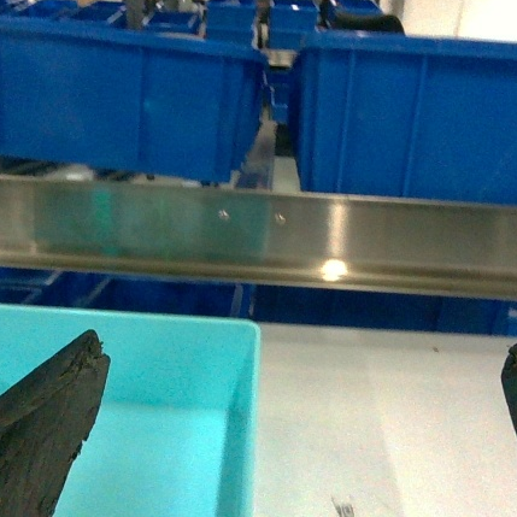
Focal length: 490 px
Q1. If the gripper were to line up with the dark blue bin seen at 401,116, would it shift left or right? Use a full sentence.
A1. Aligning the TCP with the dark blue bin seen at 401,116 requires a shift to the right.

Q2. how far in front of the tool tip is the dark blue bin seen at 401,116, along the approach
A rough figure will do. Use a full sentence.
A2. Moving straight along its axis, the tool tip reaches the level of the dark blue bin seen at 401,116 after 39 cm.

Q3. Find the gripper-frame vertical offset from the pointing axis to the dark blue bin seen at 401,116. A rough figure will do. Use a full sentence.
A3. The up/down move of the end effector in its own frame that lines it up with the dark blue bin seen at 401,116 is 6 cm down.

